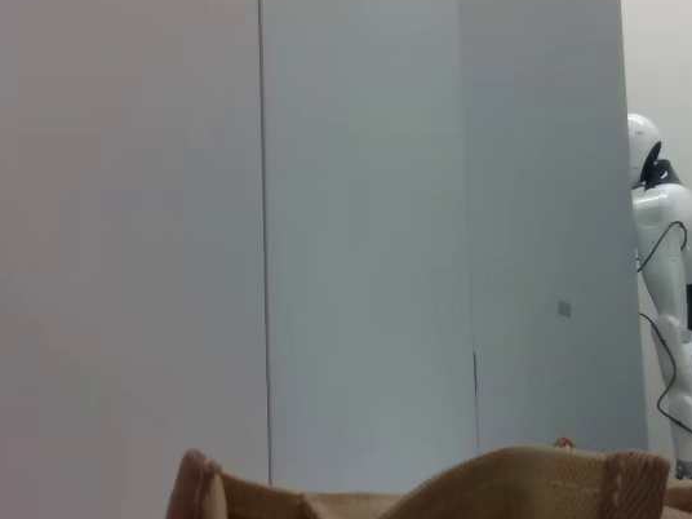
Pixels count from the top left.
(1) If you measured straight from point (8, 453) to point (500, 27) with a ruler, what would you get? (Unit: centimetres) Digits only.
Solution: 82.3
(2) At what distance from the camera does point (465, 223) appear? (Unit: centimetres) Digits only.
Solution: 97.3
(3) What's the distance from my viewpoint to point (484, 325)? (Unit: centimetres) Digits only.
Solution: 98.9
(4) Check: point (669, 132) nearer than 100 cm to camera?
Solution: no
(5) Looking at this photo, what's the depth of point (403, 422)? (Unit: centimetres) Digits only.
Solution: 85.4
